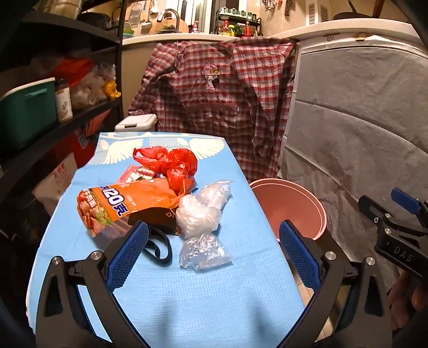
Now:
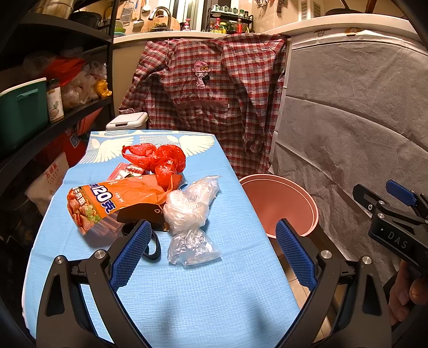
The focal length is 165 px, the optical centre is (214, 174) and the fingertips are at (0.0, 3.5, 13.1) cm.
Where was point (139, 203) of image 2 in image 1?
[152, 207]
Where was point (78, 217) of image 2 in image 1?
[88, 219]
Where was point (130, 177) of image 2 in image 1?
[141, 180]
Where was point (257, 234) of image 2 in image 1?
[267, 239]
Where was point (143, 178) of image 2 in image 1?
[154, 181]
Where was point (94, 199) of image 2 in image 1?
[105, 202]
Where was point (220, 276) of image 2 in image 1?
[230, 280]
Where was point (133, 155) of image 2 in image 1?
[145, 157]
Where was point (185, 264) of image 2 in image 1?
[197, 268]
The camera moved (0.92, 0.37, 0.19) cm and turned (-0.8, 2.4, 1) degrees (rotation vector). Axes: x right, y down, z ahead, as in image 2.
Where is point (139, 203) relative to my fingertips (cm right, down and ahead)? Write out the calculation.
In image 1: (152, 207)
Lens distortion: small
Corrected for the turn = (152, 207) rotated by (0.8, -2.4, -1) degrees = (145, 206)
Shift in x = 145 - 139 = 6 px, too small to triangulate
Depth by eye: about 20.8 cm
Right of the camera: about -10.3 cm
Down from the camera: about 4.0 cm
Offset = (right, down, depth) - fingertips = (-10.3, 4.0, 20.8) - (0.0, 3.5, 13.1) = (-10.3, 0.5, 7.7) cm
Would the fingertips close on that exact spot? no
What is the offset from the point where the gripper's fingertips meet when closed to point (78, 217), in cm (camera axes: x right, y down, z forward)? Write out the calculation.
In image 1: (88, 219)
Lens distortion: too large to triangulate
Depth by eye: about 18.1 cm
Right of the camera: about -20.7 cm
Down from the camera: about 6.6 cm
Offset = (right, down, depth) - fingertips = (-20.7, 6.6, 18.1) - (0.0, 3.5, 13.1) = (-20.7, 3.1, 5.0) cm
Would the fingertips close on that exact spot? no
